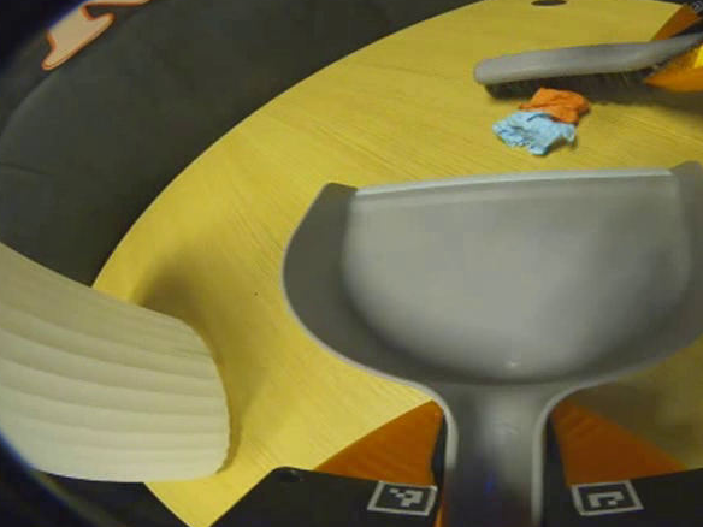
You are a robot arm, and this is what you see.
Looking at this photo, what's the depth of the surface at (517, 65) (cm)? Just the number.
21.7
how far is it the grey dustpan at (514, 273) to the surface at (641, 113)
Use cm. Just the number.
17.1
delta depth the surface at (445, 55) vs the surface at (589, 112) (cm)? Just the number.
11.6
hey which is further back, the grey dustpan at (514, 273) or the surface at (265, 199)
surface at (265, 199)
